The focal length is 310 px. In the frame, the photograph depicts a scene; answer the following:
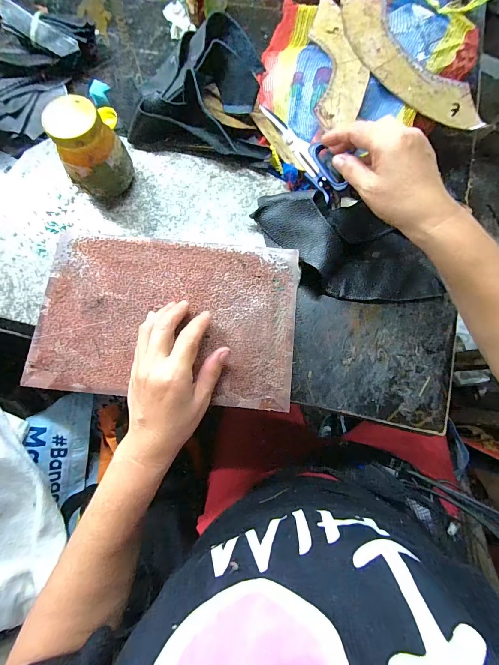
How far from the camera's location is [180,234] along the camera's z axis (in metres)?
0.379

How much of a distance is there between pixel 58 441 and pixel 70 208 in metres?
0.391

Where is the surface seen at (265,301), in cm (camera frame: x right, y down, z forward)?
(1.7, -3.4, 33.6)

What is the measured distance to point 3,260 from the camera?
37.5 cm

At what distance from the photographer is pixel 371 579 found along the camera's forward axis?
210 millimetres

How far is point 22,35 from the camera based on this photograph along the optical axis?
0.445 metres

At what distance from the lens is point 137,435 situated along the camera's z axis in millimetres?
279

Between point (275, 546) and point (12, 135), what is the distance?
1.931ft

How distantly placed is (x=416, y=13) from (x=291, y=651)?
2.152 ft

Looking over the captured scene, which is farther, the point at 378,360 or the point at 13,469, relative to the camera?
the point at 13,469

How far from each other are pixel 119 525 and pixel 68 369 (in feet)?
0.528

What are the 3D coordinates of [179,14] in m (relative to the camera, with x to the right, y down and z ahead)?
(-0.103, -0.468, 0.448)

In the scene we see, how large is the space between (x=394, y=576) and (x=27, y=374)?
0.373 meters

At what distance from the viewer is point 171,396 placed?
0.266m

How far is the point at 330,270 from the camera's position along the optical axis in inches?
14.09

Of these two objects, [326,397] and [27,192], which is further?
[27,192]

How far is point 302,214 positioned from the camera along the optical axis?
13.95 inches

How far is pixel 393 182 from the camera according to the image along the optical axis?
0.866ft

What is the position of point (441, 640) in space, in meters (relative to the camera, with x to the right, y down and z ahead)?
(0.106, 0.170, 0.168)

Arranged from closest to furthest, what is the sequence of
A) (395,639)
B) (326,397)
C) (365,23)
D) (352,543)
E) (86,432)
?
1. (395,639)
2. (352,543)
3. (326,397)
4. (365,23)
5. (86,432)

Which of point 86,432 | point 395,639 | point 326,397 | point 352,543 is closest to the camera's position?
point 395,639

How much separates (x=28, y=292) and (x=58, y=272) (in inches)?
2.17
